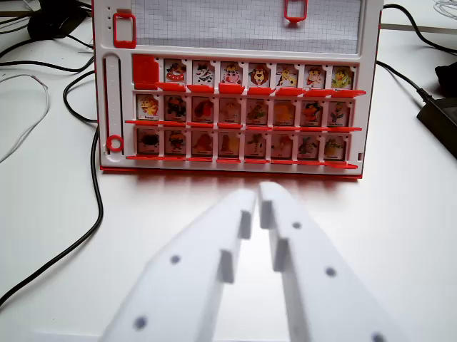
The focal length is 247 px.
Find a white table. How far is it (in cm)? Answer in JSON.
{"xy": [407, 214], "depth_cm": 27.3}
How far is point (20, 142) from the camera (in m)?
0.316
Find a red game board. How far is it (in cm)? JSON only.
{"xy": [232, 92], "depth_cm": 26.9}
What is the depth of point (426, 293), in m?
0.223
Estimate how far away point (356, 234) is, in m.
0.257
